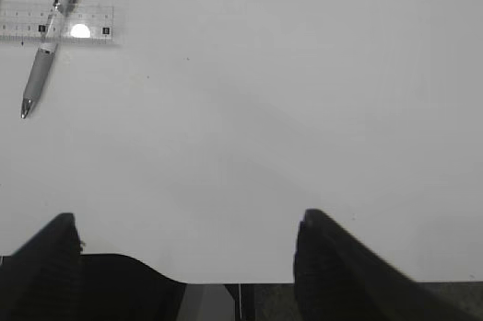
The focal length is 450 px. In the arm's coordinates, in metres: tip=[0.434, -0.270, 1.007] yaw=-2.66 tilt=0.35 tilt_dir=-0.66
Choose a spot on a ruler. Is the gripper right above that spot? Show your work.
Ruler: at (20, 22)
Spot straight below the gripper: (224, 131)
Gap right in the image: about -0.156 m
Gap up in the image: about 0.082 m
Image right, in the arm's axes = (cos(yaw), sin(yaw)) = (cos(-2.66), sin(-2.66)) = (-0.886, -0.463)
Image up, in the arm's axes = (-sin(yaw), cos(yaw)) = (0.463, -0.886)
Move = gap right * image right + gap up * image up = -0.156 * (-0.886, -0.463) + 0.082 * (0.463, -0.886) = (0.176, 0.000) m
New position = tip + move = (0.434, -0.270) + (0.176, 0.000) = (0.610, -0.270) m
Length of the move = sqrt(0.176^2 + 0.000^2) = 0.176 m
Lined up (within 0.02 m)? 0.176 >= 0.02, so no
